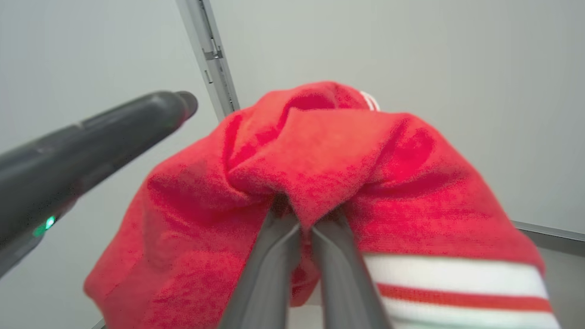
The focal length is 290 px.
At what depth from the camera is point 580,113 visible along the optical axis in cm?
47.3

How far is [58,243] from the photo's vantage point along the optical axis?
536 millimetres

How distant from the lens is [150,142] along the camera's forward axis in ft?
0.28

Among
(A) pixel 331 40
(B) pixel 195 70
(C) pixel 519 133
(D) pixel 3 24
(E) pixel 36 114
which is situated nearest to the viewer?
(D) pixel 3 24

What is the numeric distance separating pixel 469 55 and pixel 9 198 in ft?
2.04

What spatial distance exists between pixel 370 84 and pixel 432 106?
13.7cm

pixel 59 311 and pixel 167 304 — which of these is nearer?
pixel 167 304

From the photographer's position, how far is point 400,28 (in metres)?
0.55

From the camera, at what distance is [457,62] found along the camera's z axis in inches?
20.85

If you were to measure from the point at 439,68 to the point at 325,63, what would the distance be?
9.40 inches

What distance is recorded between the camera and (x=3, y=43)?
0.42m

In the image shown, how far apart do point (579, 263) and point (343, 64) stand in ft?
2.15

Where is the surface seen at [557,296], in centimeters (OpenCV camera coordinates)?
(51.1, 25.6, 54.8)

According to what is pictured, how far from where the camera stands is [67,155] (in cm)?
7.5

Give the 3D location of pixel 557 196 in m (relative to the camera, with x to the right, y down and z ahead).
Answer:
(0.518, 0.063, 0.556)

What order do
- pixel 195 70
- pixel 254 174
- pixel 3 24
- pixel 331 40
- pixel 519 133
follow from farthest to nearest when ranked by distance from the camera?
1. pixel 195 70
2. pixel 331 40
3. pixel 519 133
4. pixel 3 24
5. pixel 254 174

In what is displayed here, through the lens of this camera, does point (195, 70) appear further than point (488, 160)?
Yes

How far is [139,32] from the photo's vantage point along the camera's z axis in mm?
605

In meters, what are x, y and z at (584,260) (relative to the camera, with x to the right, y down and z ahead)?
(0.619, 0.204, 0.598)

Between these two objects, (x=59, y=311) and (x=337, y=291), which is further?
(x=59, y=311)

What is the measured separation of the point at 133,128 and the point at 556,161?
696mm

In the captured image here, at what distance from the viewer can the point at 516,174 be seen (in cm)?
57.9

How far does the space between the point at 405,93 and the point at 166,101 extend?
0.60 meters
